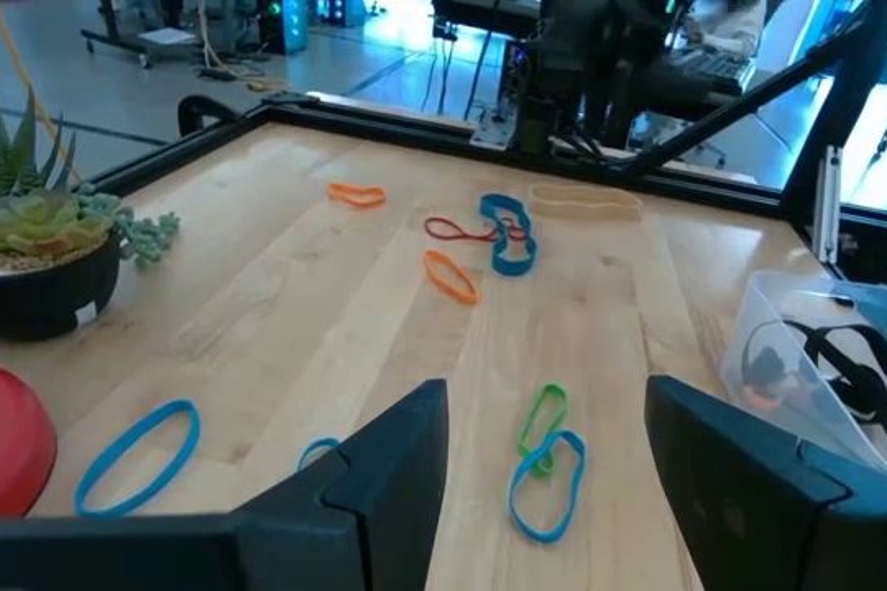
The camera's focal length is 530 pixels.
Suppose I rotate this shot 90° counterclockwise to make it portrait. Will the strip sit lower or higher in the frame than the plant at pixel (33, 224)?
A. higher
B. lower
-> A.
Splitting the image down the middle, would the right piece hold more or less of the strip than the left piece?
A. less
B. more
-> A.
